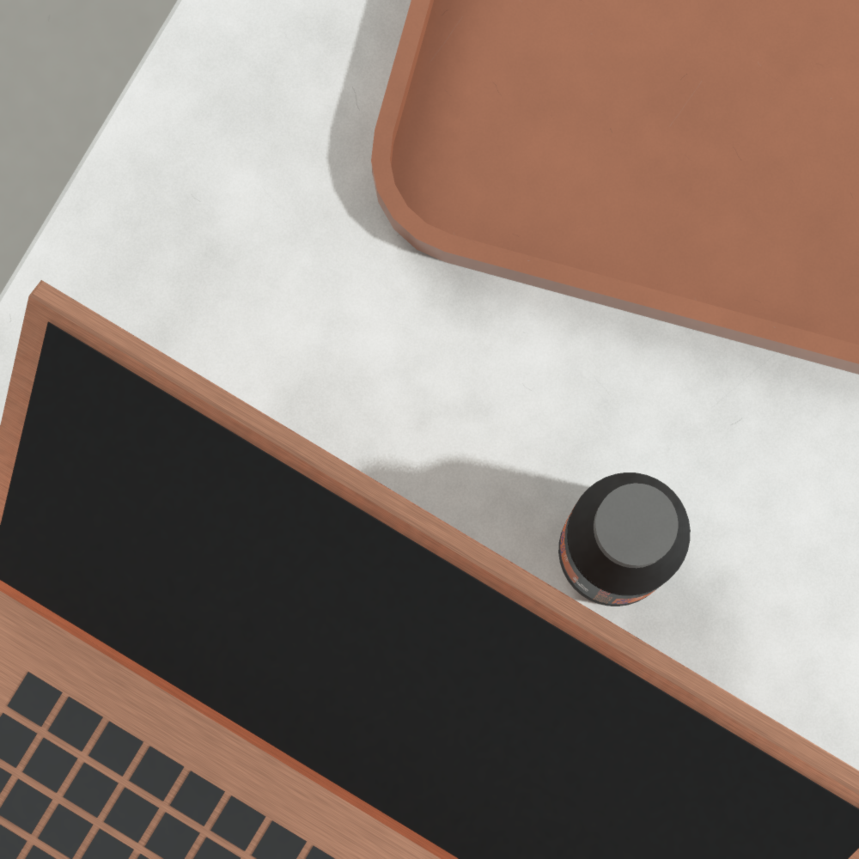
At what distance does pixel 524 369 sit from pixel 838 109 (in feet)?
0.55

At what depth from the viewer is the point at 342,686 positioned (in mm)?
1089

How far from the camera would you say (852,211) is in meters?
1.20

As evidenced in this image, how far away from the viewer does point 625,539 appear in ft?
3.48

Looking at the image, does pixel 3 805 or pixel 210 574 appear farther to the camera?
pixel 3 805

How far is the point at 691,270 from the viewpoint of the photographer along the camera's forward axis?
3.915 ft

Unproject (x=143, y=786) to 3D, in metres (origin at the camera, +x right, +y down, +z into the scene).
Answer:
(-0.114, 0.142, 1.158)

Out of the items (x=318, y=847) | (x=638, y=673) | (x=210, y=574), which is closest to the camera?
(x=638, y=673)

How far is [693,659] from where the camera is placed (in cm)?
117.8

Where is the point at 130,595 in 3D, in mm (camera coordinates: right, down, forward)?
(-114, 64, 1116)

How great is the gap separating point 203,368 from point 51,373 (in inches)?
6.90

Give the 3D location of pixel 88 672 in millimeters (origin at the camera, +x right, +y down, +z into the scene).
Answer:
(-136, 97, 1165)

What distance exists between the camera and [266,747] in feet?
3.80

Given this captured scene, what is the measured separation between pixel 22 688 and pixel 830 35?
42.4 centimetres

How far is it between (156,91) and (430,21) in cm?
11.7

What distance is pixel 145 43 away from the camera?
1887mm

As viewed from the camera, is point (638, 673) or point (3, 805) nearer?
point (638, 673)

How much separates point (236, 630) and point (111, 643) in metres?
0.08

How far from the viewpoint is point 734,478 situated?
3.892 ft

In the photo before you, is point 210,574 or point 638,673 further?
point 210,574

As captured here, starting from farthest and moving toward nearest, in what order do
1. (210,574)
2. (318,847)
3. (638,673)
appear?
(318,847), (210,574), (638,673)

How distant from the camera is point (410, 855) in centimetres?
115.6

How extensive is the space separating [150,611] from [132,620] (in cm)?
1.6
